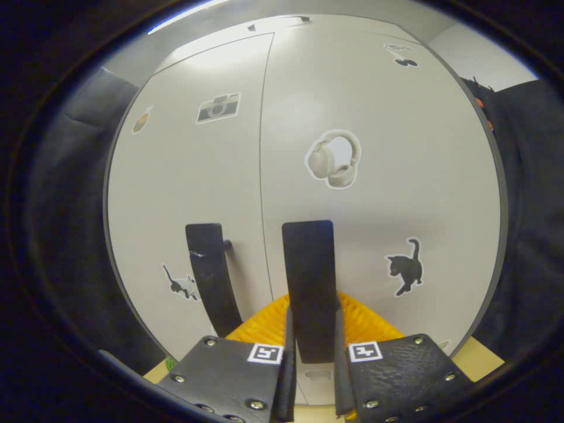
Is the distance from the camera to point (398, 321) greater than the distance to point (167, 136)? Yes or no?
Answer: No.
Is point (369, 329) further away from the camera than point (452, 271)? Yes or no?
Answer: No.
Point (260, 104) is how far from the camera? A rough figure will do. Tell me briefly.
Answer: Maybe 6 inches.
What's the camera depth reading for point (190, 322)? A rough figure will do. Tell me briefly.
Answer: 7 inches from the camera.
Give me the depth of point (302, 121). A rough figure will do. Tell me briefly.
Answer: 6 inches, roughly.
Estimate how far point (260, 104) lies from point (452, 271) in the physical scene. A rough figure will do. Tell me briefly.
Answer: About 11 inches apart.
